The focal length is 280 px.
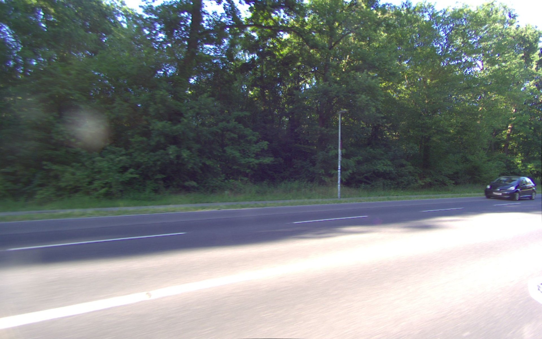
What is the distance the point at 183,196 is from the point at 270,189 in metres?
5.66

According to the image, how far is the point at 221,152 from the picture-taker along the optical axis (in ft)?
59.1

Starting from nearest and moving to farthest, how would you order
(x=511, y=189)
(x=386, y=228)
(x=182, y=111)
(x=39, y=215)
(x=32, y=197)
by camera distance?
(x=386, y=228) < (x=39, y=215) < (x=32, y=197) < (x=182, y=111) < (x=511, y=189)

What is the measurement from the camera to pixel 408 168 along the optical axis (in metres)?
26.3

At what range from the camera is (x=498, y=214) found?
388 inches

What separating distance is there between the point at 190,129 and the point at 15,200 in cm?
894

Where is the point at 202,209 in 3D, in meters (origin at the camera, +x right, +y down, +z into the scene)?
(-2.40, 1.25, 9.45)

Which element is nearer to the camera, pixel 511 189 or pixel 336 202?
pixel 336 202

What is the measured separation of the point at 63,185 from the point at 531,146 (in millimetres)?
51641

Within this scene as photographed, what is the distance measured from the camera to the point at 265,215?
8.49m

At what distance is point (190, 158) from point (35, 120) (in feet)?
23.5

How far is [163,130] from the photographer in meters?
13.7

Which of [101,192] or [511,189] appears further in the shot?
[511,189]

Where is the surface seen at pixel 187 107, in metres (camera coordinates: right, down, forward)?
(-4.80, -3.45, 15.49)

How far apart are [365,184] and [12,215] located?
19904mm

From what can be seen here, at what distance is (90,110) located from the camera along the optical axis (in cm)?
1524

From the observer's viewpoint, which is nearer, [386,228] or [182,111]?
[386,228]

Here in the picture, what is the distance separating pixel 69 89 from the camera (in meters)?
14.2

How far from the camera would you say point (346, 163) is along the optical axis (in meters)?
19.7

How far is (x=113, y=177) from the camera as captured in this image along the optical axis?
42.3 ft

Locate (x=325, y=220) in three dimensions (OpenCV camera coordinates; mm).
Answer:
(1493, 1338, 7937)

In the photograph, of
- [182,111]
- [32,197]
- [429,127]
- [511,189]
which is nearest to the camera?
[32,197]

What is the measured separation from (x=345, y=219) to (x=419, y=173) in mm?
25899
